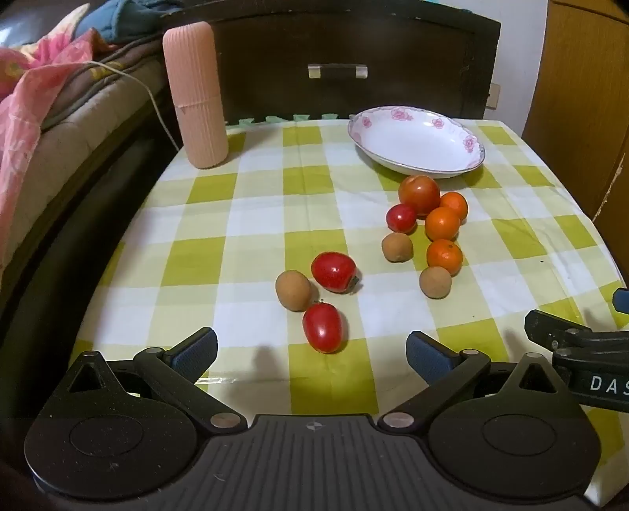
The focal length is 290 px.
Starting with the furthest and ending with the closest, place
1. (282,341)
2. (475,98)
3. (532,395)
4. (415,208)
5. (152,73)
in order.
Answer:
(475,98)
(152,73)
(415,208)
(282,341)
(532,395)

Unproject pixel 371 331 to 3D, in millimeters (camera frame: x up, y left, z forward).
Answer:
(-48, -42, 212)

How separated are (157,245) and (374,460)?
0.282m

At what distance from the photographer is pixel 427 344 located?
0.115 metres

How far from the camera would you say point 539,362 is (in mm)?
73

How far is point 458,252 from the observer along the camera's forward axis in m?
0.232

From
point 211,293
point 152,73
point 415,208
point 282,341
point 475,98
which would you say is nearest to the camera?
point 282,341

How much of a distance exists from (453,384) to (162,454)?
0.252ft

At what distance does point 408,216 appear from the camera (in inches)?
10.38

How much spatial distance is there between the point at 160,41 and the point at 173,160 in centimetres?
22.1

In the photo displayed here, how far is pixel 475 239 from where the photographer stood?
0.269 m

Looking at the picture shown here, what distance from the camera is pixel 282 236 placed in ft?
0.903

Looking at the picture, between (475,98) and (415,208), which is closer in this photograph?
(415,208)

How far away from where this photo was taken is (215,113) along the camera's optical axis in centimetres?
30.7

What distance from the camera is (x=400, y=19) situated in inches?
12.44

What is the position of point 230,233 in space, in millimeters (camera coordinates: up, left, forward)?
(32, 82, 278)

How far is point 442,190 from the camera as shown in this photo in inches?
12.46

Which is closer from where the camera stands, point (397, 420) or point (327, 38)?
point (397, 420)

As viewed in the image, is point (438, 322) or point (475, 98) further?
point (475, 98)

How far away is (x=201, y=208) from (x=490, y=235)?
31.4 centimetres

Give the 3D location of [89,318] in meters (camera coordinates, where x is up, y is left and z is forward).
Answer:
(-0.047, 0.204, 0.207)

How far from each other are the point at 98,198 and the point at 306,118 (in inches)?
13.25

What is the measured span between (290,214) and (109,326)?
8.04 inches
